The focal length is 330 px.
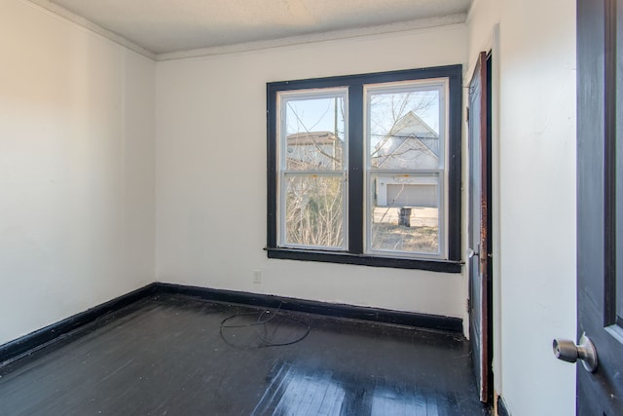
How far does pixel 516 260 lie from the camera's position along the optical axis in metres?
1.52

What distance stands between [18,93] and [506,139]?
10.4ft

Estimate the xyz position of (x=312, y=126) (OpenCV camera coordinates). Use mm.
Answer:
(14, -792, 3240)

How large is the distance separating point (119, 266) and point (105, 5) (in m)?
2.28

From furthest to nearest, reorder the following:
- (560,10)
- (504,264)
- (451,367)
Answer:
(451,367), (504,264), (560,10)

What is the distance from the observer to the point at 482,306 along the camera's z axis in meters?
1.85

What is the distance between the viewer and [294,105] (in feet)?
10.8

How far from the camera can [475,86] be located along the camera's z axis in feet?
6.86

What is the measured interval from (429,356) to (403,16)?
2.70 meters

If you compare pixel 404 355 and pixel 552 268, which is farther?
pixel 404 355

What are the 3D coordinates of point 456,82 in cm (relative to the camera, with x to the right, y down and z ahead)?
(120, -104, 278)

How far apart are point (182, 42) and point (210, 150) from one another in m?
1.08

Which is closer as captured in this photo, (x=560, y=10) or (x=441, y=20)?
(x=560, y=10)

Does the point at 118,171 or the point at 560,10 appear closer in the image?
the point at 560,10

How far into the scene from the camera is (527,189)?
1386mm

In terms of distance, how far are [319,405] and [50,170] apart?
2641 mm

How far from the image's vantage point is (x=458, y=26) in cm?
276

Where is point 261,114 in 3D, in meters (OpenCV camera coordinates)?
(-0.50, -0.93, 3.33)

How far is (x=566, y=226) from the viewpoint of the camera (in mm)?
1043

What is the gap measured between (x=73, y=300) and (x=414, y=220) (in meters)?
3.02

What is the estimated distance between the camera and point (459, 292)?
2.84 m

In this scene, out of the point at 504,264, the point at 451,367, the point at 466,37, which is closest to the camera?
the point at 504,264

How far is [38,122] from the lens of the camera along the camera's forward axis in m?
2.54
